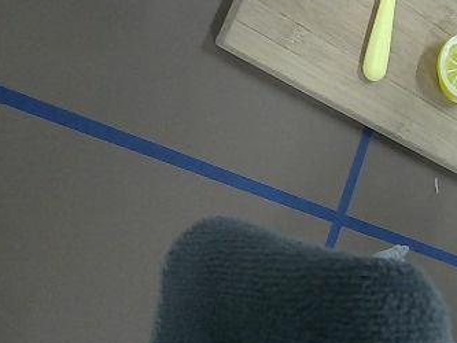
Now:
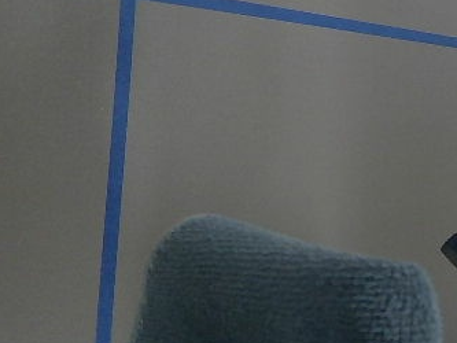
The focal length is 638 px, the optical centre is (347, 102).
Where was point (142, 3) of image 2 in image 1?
[344, 230]
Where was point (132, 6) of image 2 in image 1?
[337, 231]
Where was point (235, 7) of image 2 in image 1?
[405, 243]
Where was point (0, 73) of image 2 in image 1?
hidden
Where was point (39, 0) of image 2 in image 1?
[281, 219]
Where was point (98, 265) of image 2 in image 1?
out of view
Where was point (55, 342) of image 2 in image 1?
out of view
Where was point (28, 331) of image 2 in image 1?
out of view
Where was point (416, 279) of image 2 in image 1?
on the gripper
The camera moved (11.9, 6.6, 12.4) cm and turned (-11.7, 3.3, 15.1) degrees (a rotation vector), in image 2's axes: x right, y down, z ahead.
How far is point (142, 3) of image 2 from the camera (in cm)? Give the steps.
In image 1: (344, 230)
Lens distortion: small
Corrected for the turn = (344, 230) rotated by (11.7, -3.3, -15.1) degrees = (324, 101)
Shift in x = 324 - 142 = 182 px
Pixels from centre = 324 - 347 = -23 px
Depth = (focal length * move right - pixels from centre * move ahead) / shift = (638 * 11.9 - (-23) * 12.4) / 182 = (7592.2 - (-285.2)) / 182 = 7877.4 / 182 = 43.3 cm
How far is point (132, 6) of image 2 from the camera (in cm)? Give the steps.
In image 1: (337, 231)
Lens distortion: small
Corrected for the turn = (337, 231) rotated by (11.7, -3.3, -15.1) degrees = (317, 103)
Shift in x = 317 - 132 = 185 px
Pixels from centre = 317 - 347 = -30 px
Depth = (focal length * move right - pixels from centre * move ahead) / shift = (638 * 11.9 - (-30) * 12.4) / 185 = (7592.2 - (-372)) / 185 = 7964.2 / 185 = 43.0 cm
